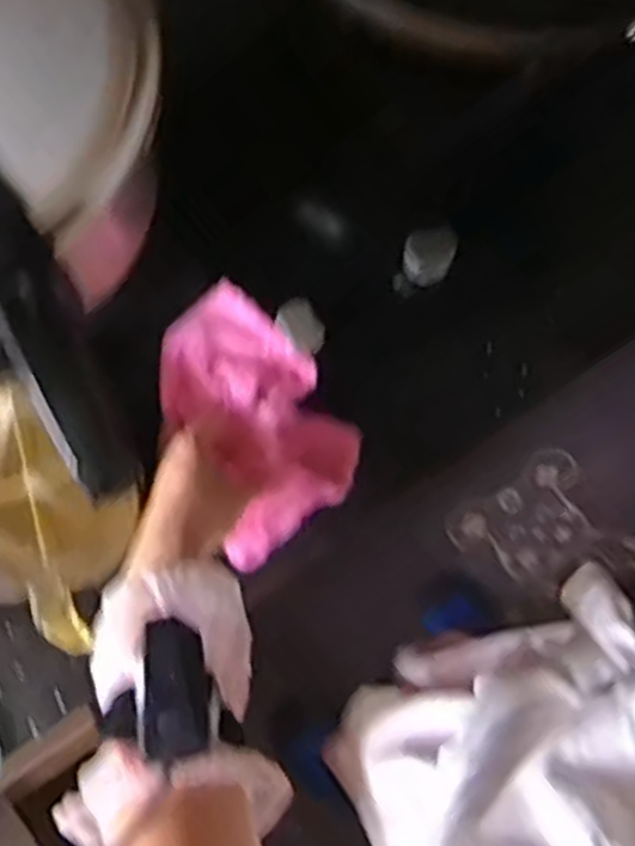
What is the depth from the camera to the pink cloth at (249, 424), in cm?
70.4
